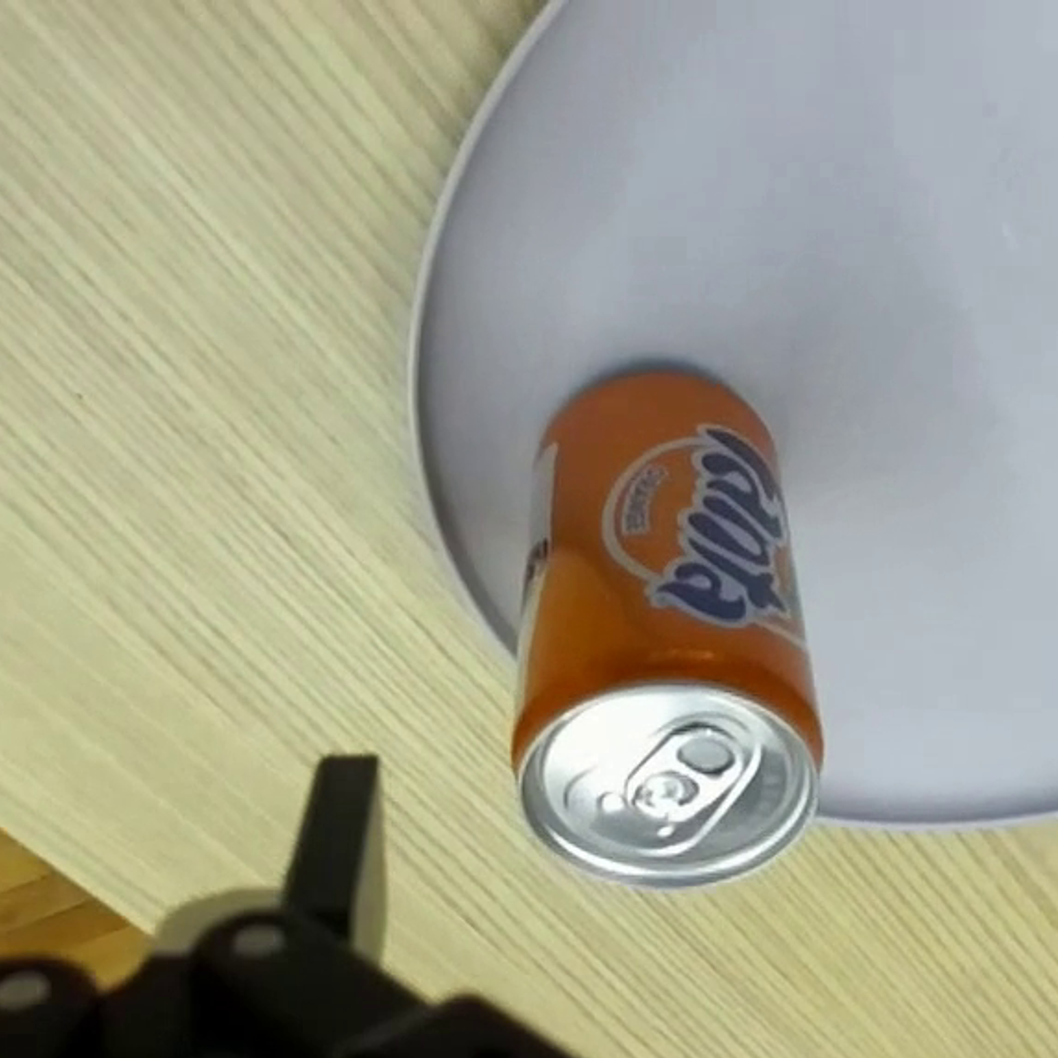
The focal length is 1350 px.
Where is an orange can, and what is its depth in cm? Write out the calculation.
Location: (665, 722)
Endpoints: (523, 626), (802, 626)
Apparent size = 802 − 523 = 279 px
True size ≈ 5.1 cm
Distance = focal length × true size ÷ apparent size = 1350 × 5.1 ÷ 279 = 24.7 cm
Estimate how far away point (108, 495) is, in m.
0.334
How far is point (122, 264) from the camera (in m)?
0.294
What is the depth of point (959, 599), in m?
0.340
